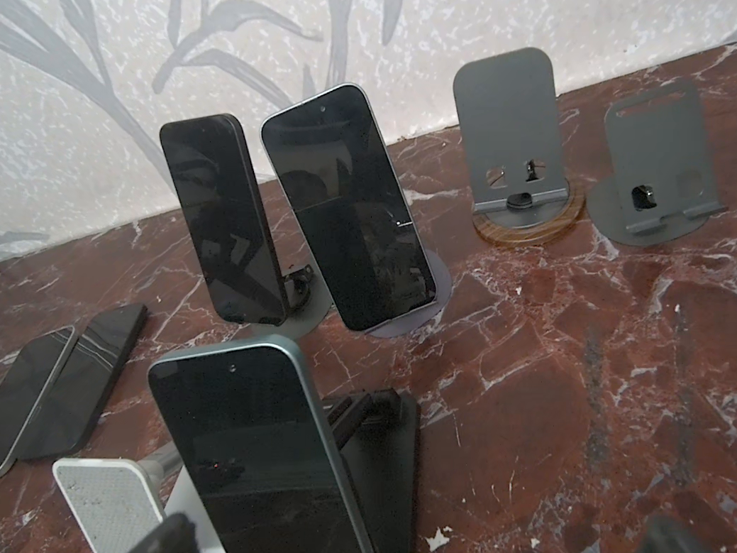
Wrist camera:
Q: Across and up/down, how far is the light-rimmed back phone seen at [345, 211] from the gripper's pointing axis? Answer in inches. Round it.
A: left 2 inches and down 1 inch
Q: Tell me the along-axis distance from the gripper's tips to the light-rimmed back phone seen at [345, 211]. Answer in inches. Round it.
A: 9 inches
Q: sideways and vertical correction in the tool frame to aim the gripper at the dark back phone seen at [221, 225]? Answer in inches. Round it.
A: left 5 inches and down 2 inches
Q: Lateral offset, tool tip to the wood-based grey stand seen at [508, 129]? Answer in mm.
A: right 73 millimeters
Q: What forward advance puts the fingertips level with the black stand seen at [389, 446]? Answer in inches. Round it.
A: 6 inches
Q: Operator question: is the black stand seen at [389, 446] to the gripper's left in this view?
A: yes
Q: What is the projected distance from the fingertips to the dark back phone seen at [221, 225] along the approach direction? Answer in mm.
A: 265 millimeters
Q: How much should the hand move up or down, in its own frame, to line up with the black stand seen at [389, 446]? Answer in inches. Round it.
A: down 6 inches
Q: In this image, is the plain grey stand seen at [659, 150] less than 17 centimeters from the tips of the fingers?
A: no
